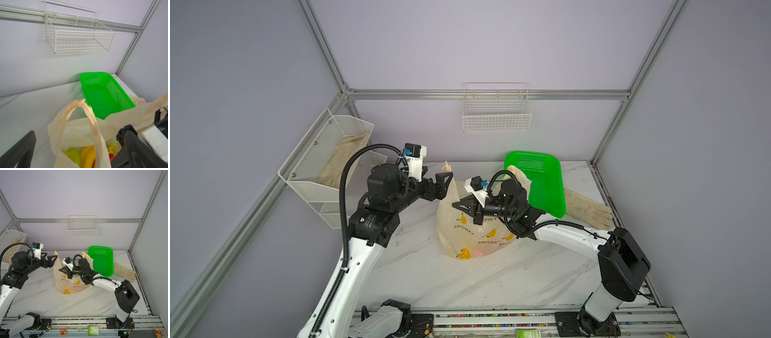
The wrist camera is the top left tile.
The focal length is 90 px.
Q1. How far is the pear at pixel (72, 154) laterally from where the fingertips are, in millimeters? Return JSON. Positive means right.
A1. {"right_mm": -30}

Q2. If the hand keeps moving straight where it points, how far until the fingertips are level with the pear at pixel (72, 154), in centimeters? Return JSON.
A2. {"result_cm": 14.5}

